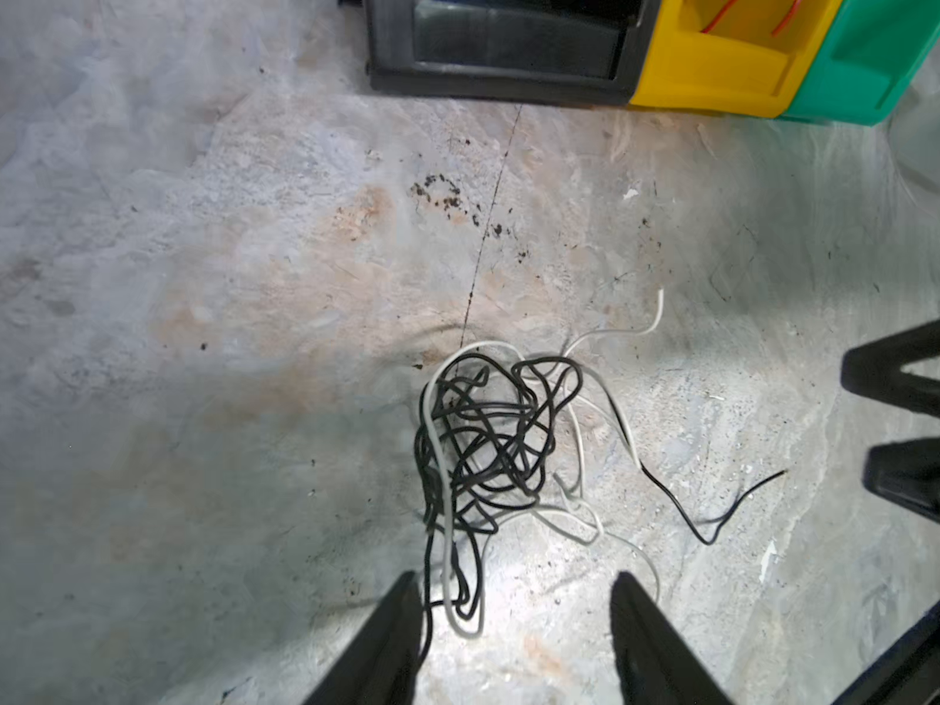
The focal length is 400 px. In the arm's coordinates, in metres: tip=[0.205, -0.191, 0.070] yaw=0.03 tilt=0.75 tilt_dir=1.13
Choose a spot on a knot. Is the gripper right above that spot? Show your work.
Knot: at (484, 439)
Spot straight below the gripper: (444, 535)
Gap right in the picture ≈ 0.015 m
Gap up in the picture ≈ 0.034 m
Picture right, in the arm's axes = (cos(yaw), sin(yaw)) = (cos(0.03), sin(0.03)) = (1.000, 0.030)
Picture up, in the arm's axes = (-sin(yaw), cos(yaw)) = (-0.030, 1.000)
Move = gap right × picture right + gap up × picture up = 0.015 × (1.000, 0.030) + 0.034 × (-0.030, 1.000) = (0.014, 0.034) m
New position = tip + move = (0.205, -0.191) + (0.014, 0.034) = (0.219, -0.157) m
Distance to move = √(0.014² + 0.034²) = 0.037 m
Lined up (within 0.02 m)? 0.037 ≥ 0.02, so no
